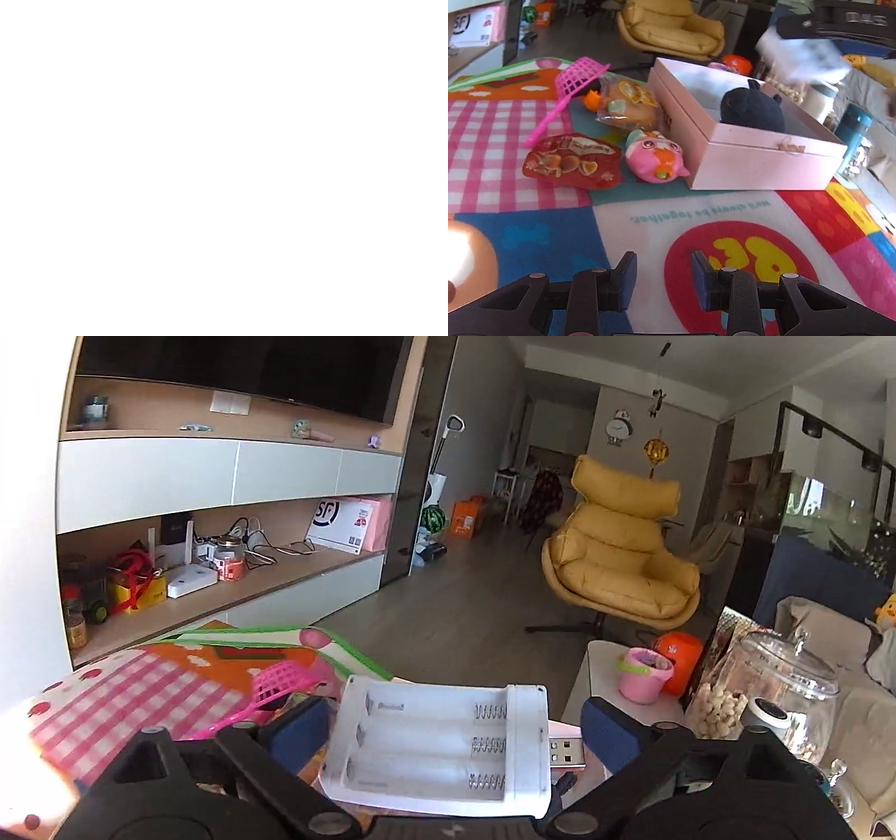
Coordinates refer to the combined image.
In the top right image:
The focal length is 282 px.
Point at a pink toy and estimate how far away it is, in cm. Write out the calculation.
Position in the image: (654, 161)
Edges: (627, 164), (679, 147)
Span in pixels = √((679 − 627)² + (164 − 147)²) = 55 px
True span ≈ 4.7 cm
Distance from the camera = focal length × true span ÷ span in pixels = 282 × 4.7 ÷ 55 = 24.1 cm
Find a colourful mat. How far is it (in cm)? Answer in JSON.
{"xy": [474, 152], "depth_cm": 21.4}
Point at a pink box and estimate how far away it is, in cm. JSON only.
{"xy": [751, 152], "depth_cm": 24.4}
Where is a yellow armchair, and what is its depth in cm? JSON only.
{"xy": [668, 13], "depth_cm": 194.2}
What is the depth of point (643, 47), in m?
1.639
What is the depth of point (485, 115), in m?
0.267
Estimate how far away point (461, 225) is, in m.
0.157
